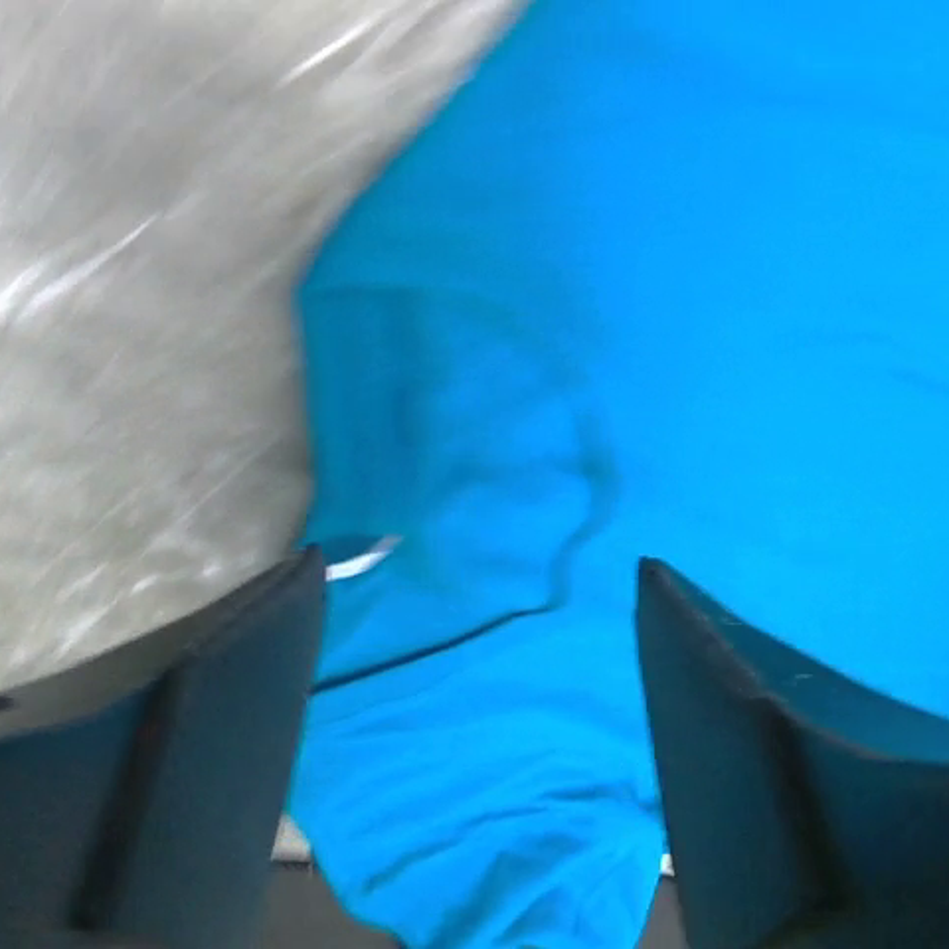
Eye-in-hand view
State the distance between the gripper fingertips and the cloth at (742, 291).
0.167 meters.

